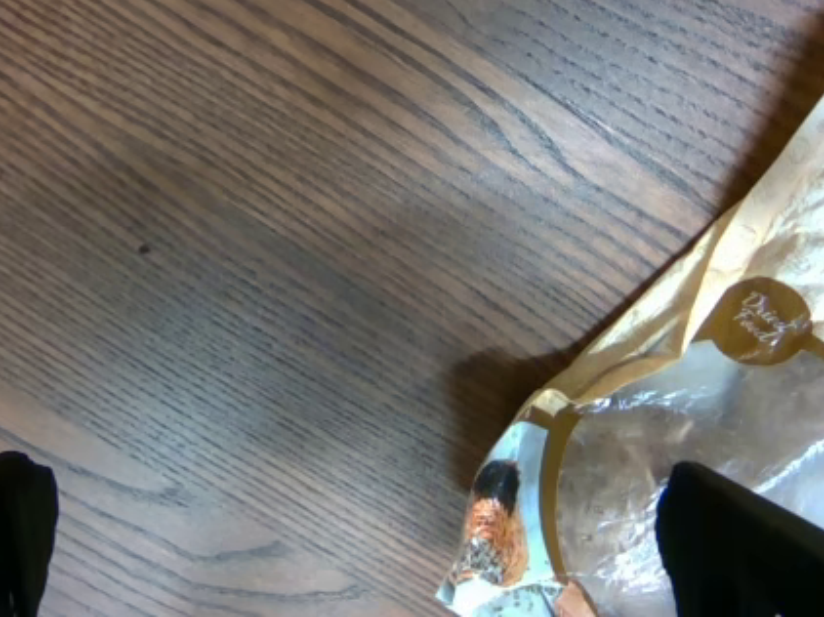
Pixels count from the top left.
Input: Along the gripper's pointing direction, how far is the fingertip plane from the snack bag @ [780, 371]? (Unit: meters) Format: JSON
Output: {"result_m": 0.061}
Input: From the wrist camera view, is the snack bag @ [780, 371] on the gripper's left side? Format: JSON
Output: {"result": false}
